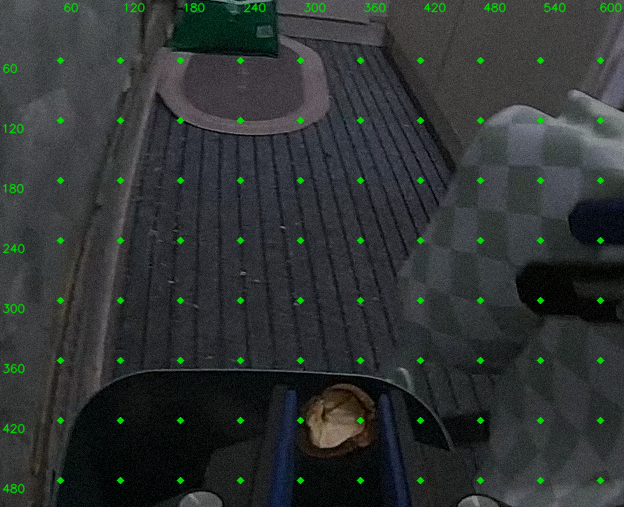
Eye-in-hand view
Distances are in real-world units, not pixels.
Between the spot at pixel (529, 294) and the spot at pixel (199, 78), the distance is 44.1 in.
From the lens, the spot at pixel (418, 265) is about 15.8 in away.
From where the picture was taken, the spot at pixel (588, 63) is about 24.5 in away.
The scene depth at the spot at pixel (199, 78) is 45.1 in.
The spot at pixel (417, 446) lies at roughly 3.9 in from the camera.
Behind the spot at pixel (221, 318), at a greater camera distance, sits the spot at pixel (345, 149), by 13.4 in.
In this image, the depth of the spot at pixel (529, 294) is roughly 6.0 in.
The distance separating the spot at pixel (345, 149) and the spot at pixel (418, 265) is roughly 26.5 in.
